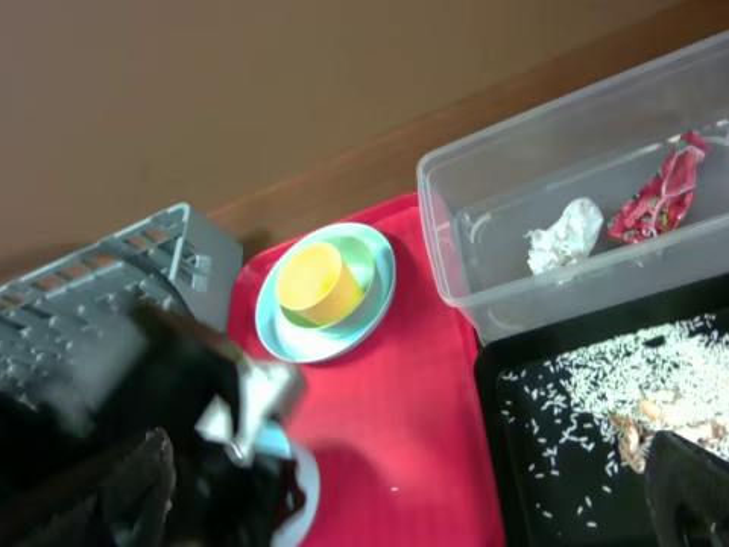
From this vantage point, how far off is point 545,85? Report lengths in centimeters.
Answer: Roughly 61.8 cm
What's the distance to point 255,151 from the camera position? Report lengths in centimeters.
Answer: Roughly 74.0 cm
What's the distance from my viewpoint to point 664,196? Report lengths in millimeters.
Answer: Roughly 434 mm
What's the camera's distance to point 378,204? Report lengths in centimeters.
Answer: Roughly 64.5 cm
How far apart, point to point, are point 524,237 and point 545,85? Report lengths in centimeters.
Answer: Roughly 24.4 cm
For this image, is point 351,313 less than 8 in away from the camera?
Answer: No
